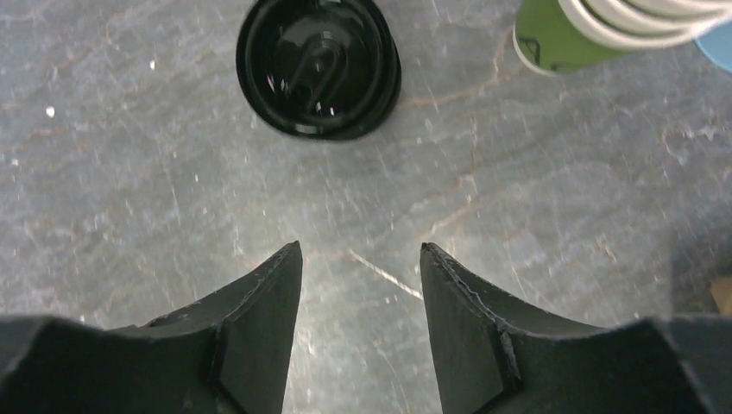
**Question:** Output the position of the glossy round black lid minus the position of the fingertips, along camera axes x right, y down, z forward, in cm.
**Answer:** (-2.6, -10.3, 8.1)

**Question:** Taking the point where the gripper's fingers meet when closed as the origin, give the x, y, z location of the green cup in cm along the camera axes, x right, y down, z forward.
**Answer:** (11.6, -11.2, 7.2)

